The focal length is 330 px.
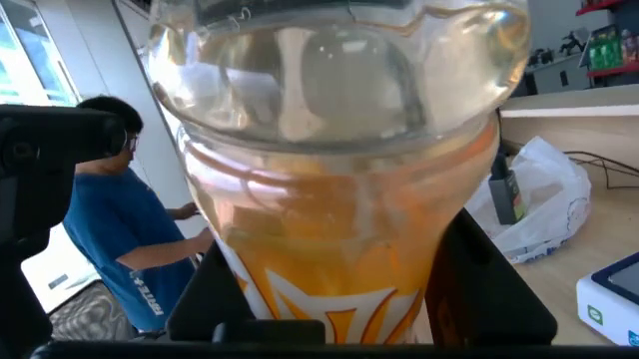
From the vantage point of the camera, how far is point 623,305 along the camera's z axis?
1.063 ft

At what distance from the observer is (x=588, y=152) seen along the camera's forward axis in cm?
78.8

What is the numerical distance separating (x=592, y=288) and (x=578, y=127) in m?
0.61

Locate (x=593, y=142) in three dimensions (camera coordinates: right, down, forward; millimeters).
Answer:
(655, -90, 766)

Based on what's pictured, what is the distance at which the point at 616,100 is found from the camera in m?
0.58

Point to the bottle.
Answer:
[339, 189]

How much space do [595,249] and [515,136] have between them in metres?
0.66

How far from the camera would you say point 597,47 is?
1.90m

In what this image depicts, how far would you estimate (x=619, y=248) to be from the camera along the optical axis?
0.49 meters

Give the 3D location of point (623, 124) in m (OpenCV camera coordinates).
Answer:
(0.644, -0.118, 0.680)

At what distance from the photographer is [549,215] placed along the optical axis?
1.813 ft

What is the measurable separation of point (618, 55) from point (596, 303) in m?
2.19

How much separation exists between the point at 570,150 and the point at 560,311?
59.6cm

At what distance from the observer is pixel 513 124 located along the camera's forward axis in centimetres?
106.0

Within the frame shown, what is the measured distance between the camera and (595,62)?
1.92 m
